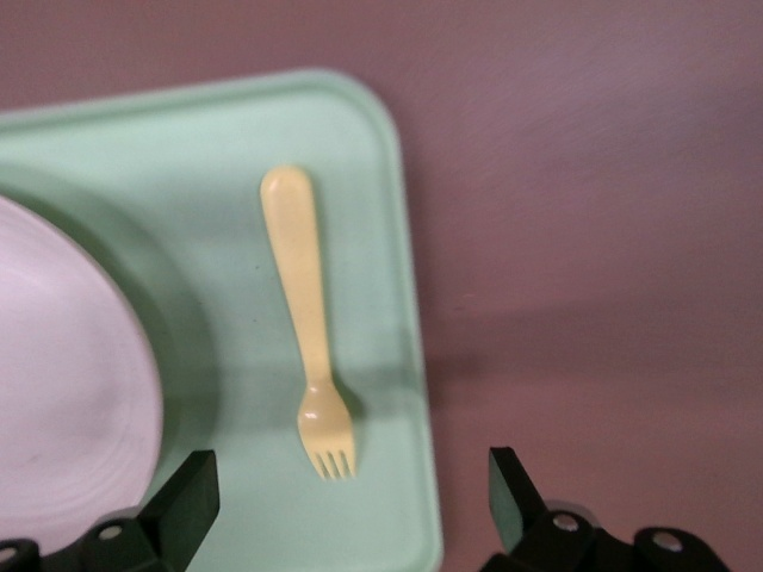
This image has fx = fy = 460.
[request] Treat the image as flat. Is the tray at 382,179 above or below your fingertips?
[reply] above
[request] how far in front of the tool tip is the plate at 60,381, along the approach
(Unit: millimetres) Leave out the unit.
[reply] 70
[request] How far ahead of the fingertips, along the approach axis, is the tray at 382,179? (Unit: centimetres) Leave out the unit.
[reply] 5
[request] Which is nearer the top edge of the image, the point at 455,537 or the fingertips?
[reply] the fingertips
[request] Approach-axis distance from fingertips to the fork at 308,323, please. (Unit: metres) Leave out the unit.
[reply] 0.06
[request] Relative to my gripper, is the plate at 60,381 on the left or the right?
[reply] left
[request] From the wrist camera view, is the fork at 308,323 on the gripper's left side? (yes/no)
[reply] yes
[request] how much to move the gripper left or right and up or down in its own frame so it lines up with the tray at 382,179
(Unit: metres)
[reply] 0.01 right; 0.10 up
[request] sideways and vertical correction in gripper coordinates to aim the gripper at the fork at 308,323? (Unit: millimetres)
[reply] 25 left; 36 up
